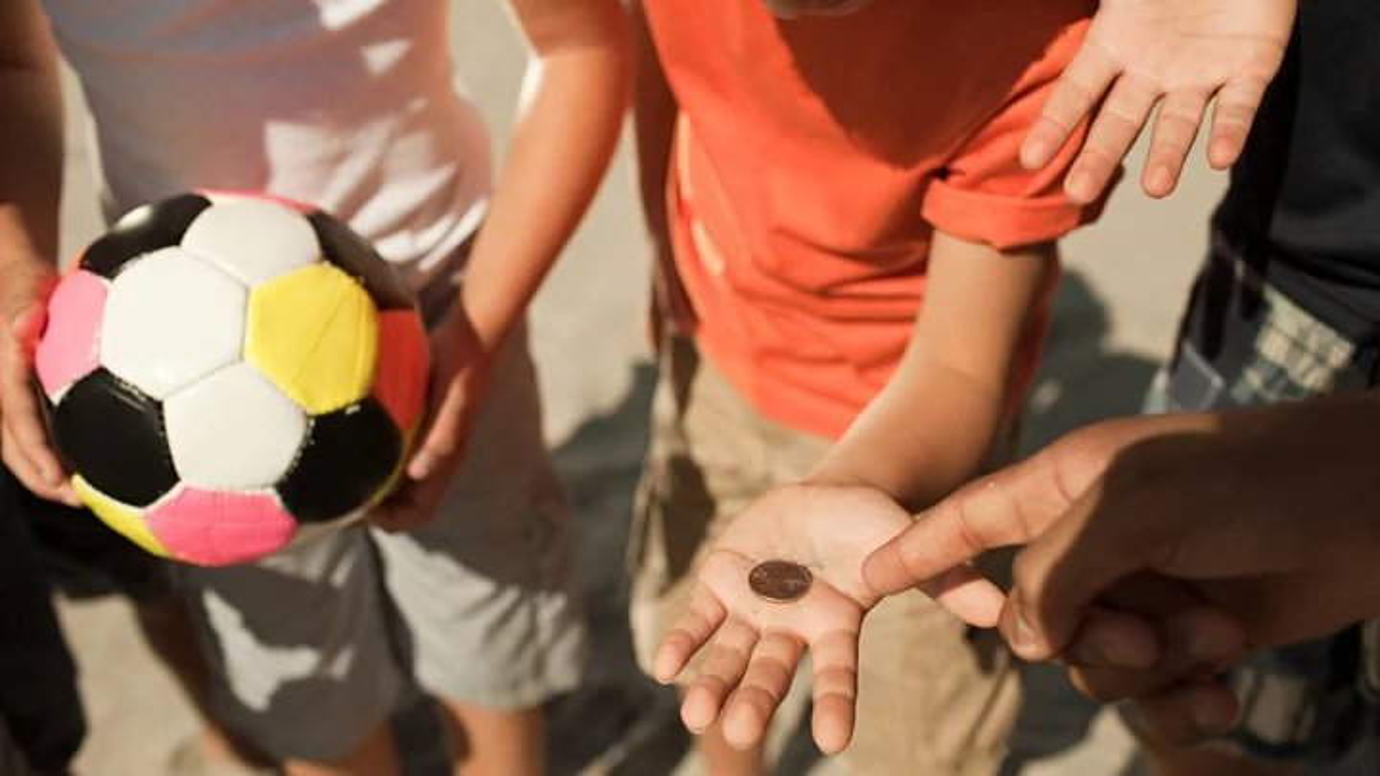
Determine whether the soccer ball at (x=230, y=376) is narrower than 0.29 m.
yes
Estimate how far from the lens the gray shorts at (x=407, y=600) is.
Roughly 1.127 m from the viewpoint.
